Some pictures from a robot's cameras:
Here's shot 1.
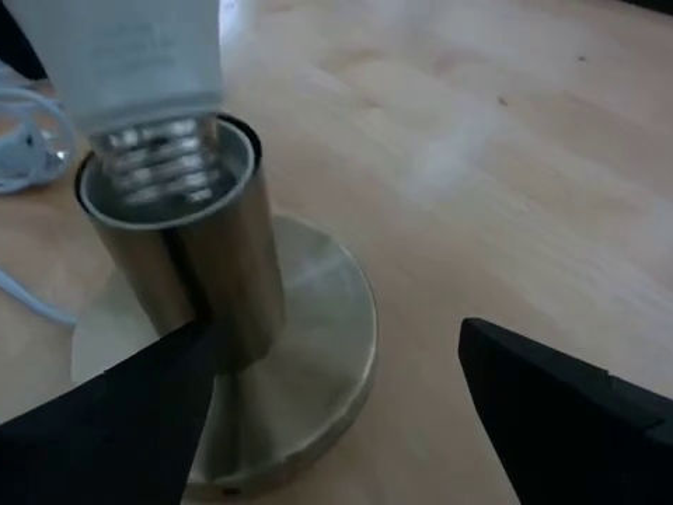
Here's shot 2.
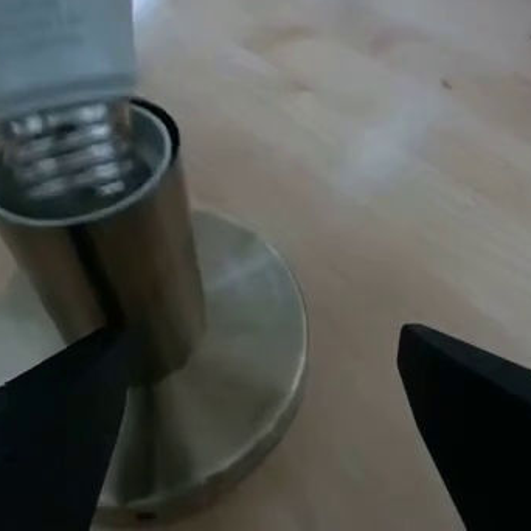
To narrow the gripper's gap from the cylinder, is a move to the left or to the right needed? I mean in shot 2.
left
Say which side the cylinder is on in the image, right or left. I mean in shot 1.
left
